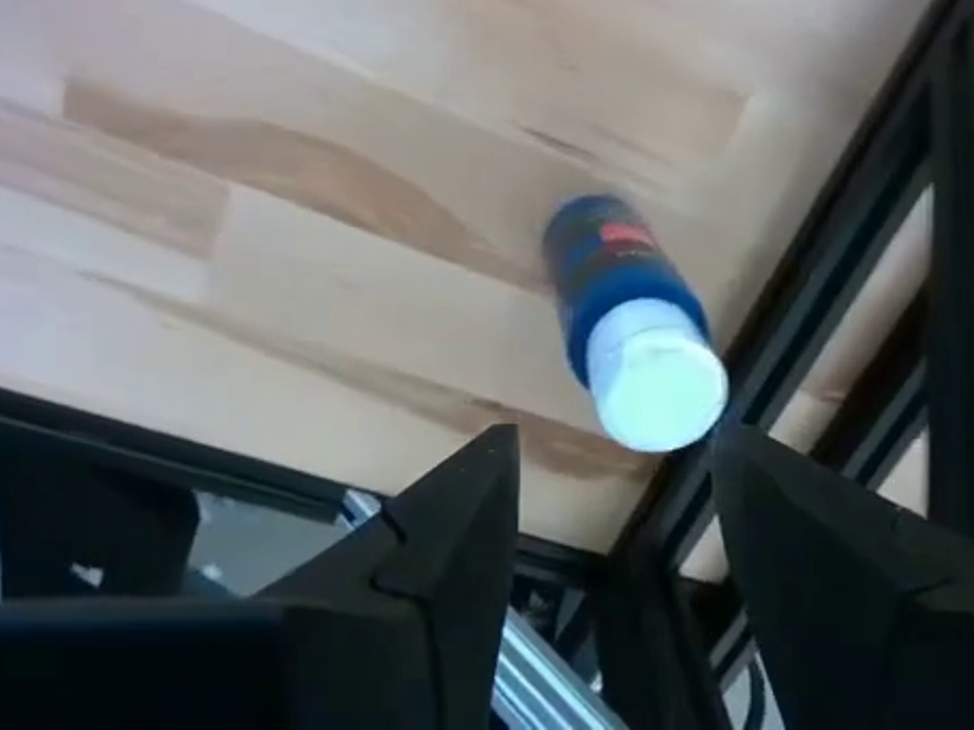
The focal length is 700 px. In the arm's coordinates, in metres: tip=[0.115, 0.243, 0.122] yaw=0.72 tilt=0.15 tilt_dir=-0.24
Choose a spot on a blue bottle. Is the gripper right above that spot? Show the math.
Blue bottle: pixel (624, 313)
Spot straight below the gripper: (589, 297)
Offset right in the image ≈ 0.006 m
Offset up in the image ≈ 0.000 m
Image right, in the arm's axes = (cos(yaw), sin(yaw)) = (cos(0.72), sin(0.72)) = (0.752, 0.659)
Image up, in the arm's axes = (-sin(yaw), cos(yaw)) = (-0.659, 0.752)
Move = offset right × image right + offset up × image up = 0.006 × (0.752, 0.659) + 0.000 × (-0.659, 0.752) = (0.005, 0.004) m
Goal = tip + move = (0.115, 0.243) + (0.005, 0.004) = (0.120, 0.247) m
Distance to move = √(0.005² + 0.004²) = 0.006 m
Lined up (within 0.02 m)? 0.006 < 0.02, so yes
